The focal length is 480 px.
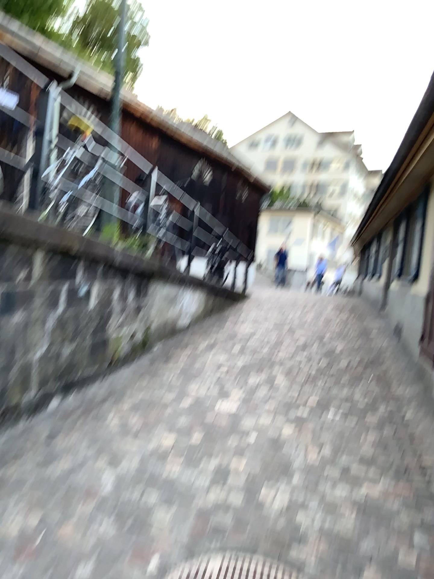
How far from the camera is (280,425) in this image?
352cm

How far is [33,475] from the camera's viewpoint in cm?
256

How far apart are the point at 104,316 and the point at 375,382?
8.83 feet

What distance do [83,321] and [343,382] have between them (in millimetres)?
2500

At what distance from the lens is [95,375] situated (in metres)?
4.18

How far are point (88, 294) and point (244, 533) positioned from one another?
7.67 ft

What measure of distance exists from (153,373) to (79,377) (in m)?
0.73

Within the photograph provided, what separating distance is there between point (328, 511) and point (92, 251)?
256cm

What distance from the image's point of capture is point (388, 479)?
2889 millimetres

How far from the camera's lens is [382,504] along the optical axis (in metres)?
2.61

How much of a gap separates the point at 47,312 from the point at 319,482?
2.10m

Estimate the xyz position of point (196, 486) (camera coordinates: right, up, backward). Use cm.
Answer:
(-10, -109, -259)

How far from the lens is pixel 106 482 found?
8.34ft

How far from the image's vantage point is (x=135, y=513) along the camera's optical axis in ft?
7.56

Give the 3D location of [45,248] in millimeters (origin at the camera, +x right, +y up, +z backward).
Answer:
(-1169, 235, -3293)

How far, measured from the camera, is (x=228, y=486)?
2.62 metres

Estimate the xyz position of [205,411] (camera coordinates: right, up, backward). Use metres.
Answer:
(-0.08, -0.97, -3.64)

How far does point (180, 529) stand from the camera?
2.21 meters
